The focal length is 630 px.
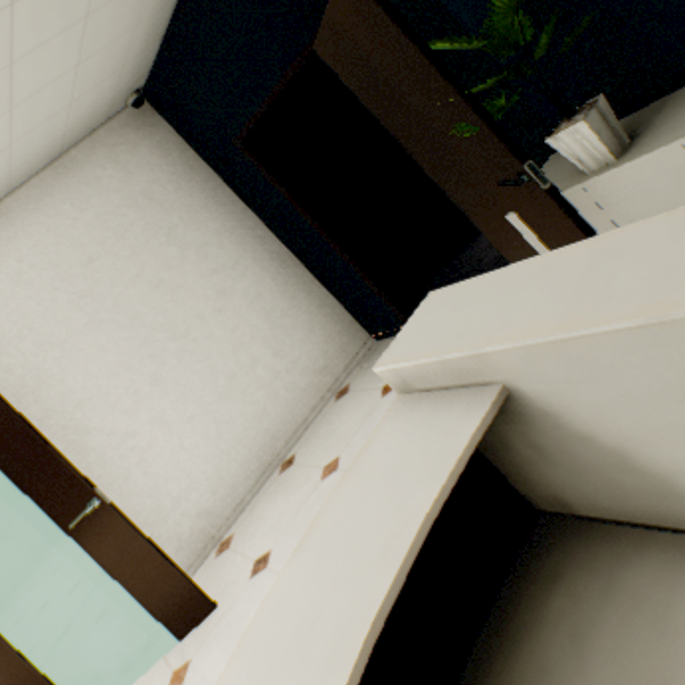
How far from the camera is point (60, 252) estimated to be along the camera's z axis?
15.2 feet

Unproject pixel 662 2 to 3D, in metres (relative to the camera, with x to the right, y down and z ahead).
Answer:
(1.22, -1.31, 2.40)

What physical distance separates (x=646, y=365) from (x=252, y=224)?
4767 millimetres

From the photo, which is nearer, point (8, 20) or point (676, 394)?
point (676, 394)

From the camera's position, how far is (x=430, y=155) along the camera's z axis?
332 centimetres

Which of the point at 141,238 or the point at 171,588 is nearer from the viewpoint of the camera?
the point at 171,588

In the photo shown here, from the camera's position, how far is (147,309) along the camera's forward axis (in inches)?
193

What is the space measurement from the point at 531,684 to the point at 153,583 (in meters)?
3.33

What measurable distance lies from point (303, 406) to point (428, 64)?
359cm

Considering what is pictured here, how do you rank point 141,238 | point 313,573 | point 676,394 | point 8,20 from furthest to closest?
point 141,238, point 8,20, point 313,573, point 676,394

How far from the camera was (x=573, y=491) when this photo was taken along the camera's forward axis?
1360mm

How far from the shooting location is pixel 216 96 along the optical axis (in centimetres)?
447

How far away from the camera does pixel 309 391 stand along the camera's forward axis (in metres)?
5.49

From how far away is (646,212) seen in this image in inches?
101

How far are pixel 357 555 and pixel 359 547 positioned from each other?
0.02 metres

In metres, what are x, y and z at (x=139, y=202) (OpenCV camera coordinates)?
(-1.69, -1.16, 4.97)

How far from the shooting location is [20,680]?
4125 mm

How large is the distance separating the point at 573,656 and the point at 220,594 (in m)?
3.46

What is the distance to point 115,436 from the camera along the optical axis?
4696 millimetres

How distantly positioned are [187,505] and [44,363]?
150cm

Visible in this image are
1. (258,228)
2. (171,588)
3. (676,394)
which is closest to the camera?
(676,394)

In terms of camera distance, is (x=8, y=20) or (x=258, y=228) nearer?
(x=8, y=20)

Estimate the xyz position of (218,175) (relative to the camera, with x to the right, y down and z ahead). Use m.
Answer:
(-1.10, -1.48, 5.32)
